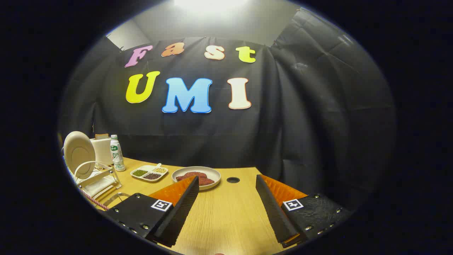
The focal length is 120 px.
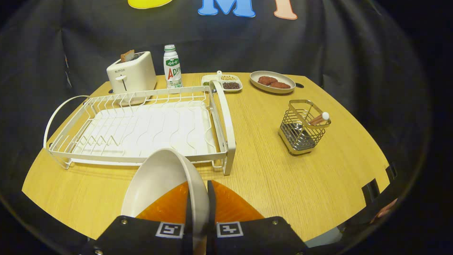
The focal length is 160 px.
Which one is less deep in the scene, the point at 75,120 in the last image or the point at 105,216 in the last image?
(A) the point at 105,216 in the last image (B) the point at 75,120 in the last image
A
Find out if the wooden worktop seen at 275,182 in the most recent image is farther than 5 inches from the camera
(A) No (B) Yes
B
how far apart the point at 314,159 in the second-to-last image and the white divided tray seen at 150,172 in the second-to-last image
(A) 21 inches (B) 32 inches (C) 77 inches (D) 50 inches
B
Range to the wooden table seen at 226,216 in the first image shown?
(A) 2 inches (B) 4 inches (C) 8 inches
C
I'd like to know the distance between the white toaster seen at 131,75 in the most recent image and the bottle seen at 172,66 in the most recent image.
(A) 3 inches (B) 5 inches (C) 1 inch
B
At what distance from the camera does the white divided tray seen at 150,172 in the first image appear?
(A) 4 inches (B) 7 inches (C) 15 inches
C
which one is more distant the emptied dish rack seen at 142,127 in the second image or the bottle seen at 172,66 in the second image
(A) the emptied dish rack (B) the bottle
B
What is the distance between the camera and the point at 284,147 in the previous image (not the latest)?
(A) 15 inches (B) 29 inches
B
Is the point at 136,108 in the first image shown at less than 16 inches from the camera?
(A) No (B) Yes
A
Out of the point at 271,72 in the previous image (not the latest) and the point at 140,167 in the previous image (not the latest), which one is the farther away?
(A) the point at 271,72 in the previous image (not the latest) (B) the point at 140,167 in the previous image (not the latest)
A
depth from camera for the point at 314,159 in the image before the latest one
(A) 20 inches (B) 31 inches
A
